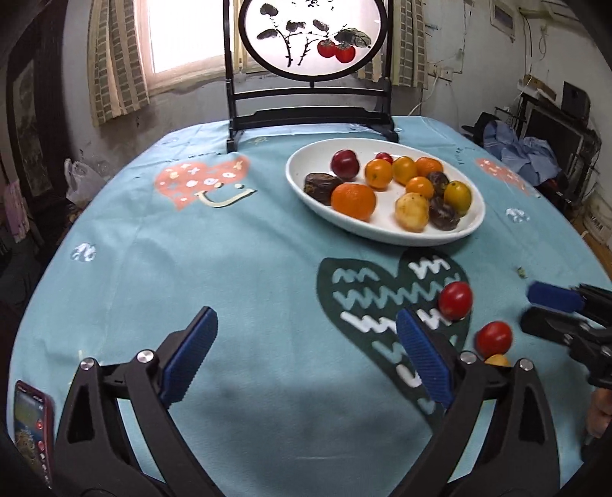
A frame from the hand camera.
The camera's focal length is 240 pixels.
Q1. Tell me the distance between the camera and the dark red plum located at (x=344, y=164).
A1. 28 centimetres

Q2. camera to the spot at pixel (x=153, y=300) distance pls
A2. 17 centimetres

Q3. How distant is the light blue cloth located at (x=237, y=275) from the spot at pixel (x=412, y=236)?
A3. 15 centimetres

Q4. In this image, is the light blue cloth located at (x=237, y=275) over 8 centimetres away from the camera? Answer yes or no.
A4. yes

Q5. Which is nearer to the camera, would you say: the spot at pixel (x=494, y=174) or the spot at pixel (x=406, y=348)?
A5. the spot at pixel (x=406, y=348)

Q6. Check whether the distance from the camera to the spot at pixel (x=412, y=236) is below 31 centimetres. Answer yes or no.
A6. yes

